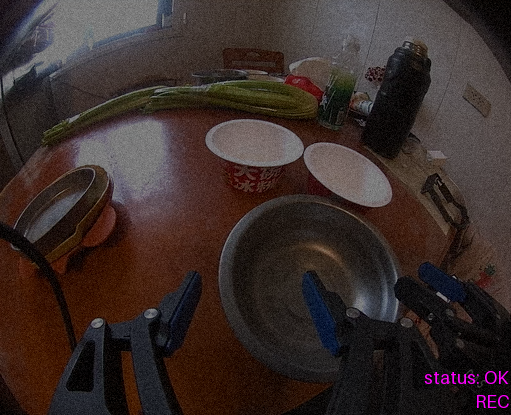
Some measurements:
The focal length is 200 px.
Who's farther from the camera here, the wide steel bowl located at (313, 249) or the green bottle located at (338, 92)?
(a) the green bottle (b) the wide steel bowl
a
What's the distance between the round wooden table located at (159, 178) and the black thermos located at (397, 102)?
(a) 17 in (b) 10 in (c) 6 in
a
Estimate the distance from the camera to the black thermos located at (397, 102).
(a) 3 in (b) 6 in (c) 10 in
c
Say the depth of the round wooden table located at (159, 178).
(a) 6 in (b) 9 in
b
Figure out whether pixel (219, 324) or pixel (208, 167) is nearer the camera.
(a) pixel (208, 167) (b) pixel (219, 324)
b
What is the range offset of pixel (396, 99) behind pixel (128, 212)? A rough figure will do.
2 in
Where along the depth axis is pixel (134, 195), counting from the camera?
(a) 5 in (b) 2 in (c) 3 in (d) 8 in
d
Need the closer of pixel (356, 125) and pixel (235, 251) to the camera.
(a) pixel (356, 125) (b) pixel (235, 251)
b
